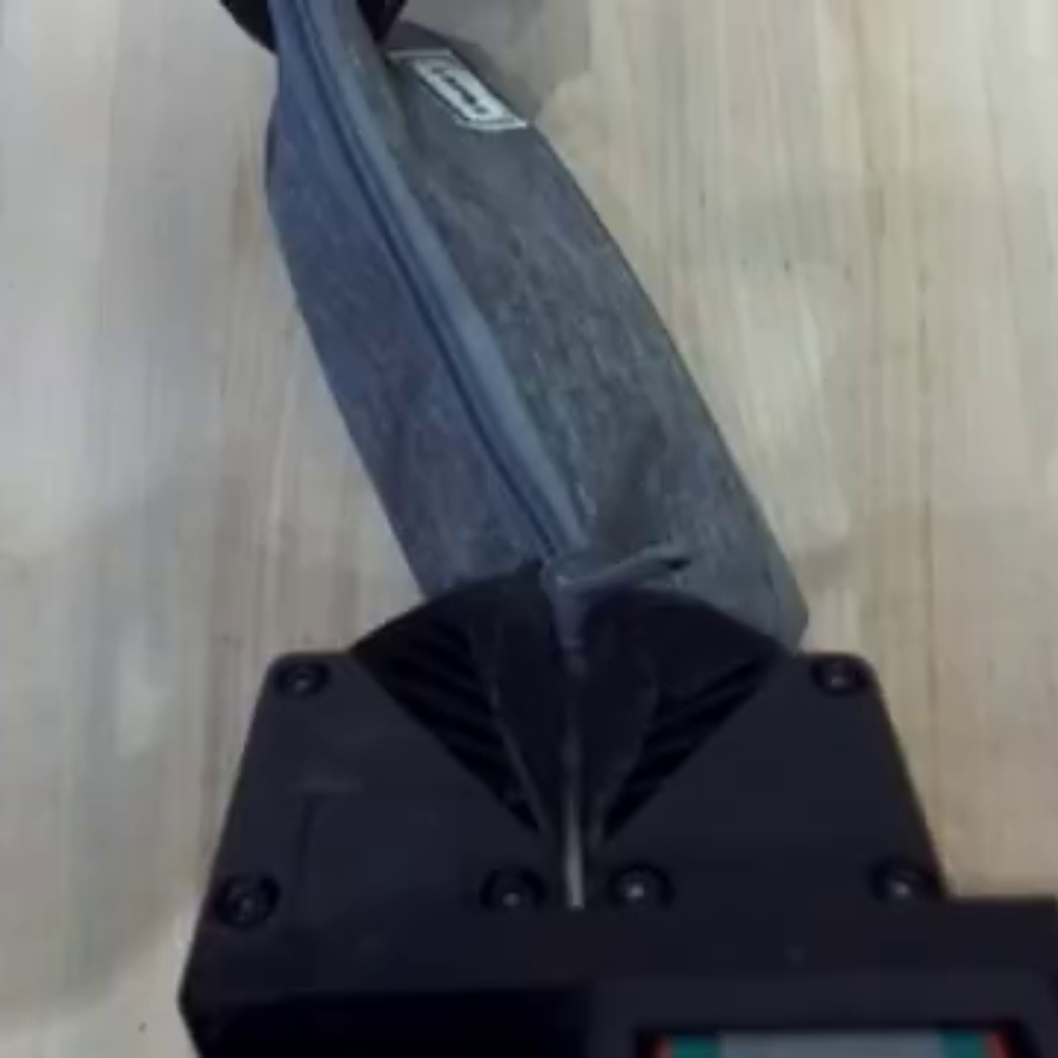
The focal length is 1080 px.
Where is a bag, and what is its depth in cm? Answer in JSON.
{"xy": [533, 430], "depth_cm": 20.7}
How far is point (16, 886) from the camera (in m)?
0.31
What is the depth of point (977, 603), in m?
0.27
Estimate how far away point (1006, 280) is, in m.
0.29
